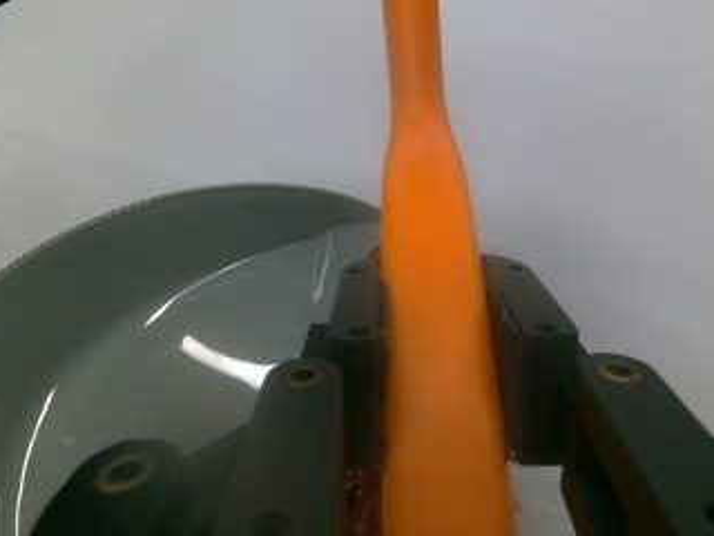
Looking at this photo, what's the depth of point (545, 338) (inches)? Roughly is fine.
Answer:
Somewhere near 3 inches.
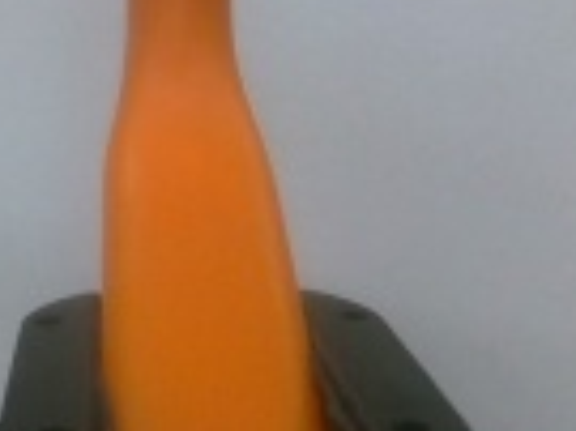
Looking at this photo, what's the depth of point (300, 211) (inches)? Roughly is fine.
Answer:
Somewhere near 9 inches.
